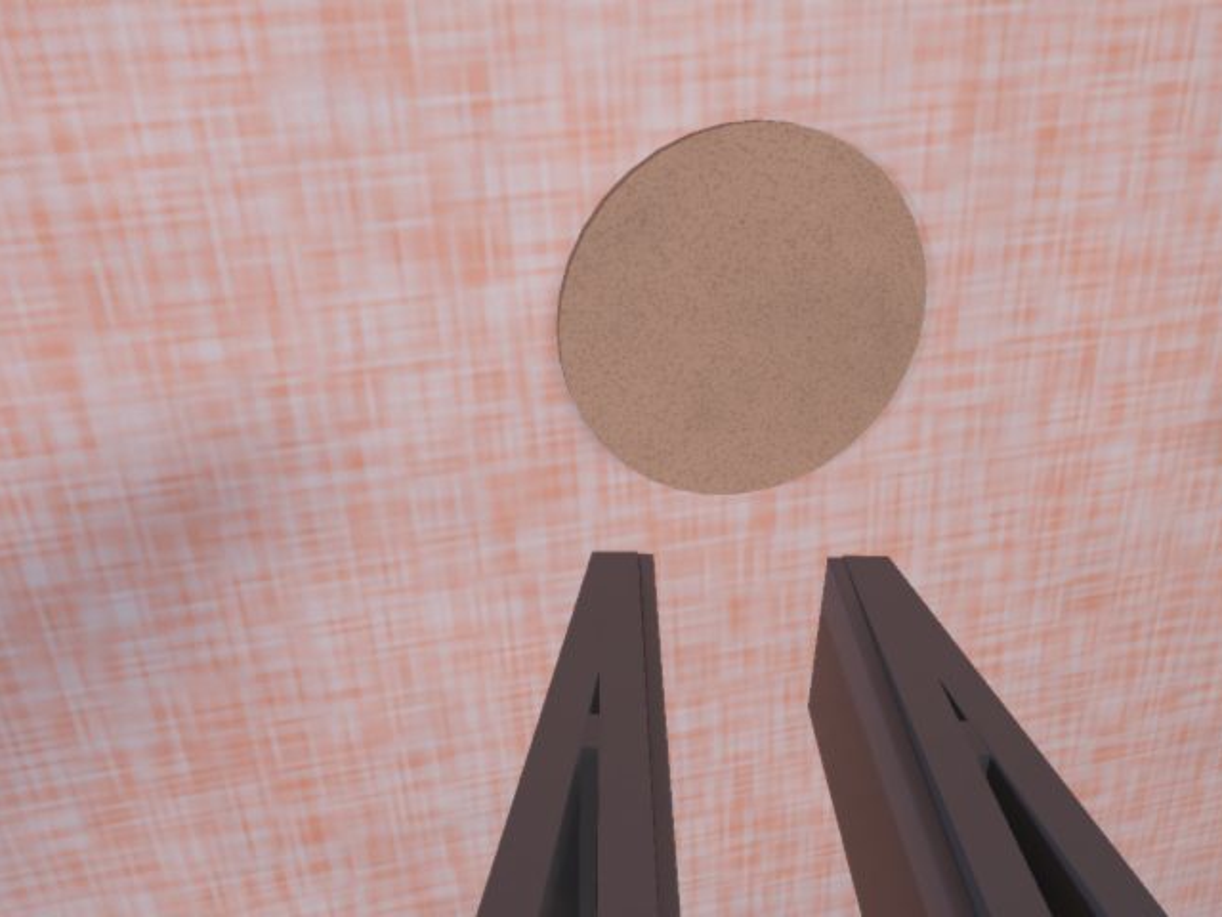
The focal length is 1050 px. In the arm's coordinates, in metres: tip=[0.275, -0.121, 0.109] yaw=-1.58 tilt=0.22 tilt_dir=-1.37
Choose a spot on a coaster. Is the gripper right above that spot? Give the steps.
Coaster: pixel (741, 306)
Where the gripper would land: (508, 248)
Error right in the picture ≈ 0.057 m
Error up in the picture ≈ -0.014 m
Picture right, in the arm's axes = (cos(yaw), sin(yaw)) = (cos(-1.58), sin(-1.58)) = (-0.009, -1.000)
Picture up, in the arm's axes = (-sin(yaw), cos(yaw)) = (1.000, -0.009)
Move = error right × picture right + error up × picture up = 0.057 × (-0.009, -1.000) + (-0.014) × (1.000, -0.009) = (-0.015, -0.057) m
Goal = tip + move = (0.275, -0.121) + (-0.015, -0.057) = (0.260, -0.178) m
Distance to move = √((-0.015)² + (-0.057)²) = 0.059 m
Lined up (within 0.02 m)? 0.059 ≥ 0.02, so no
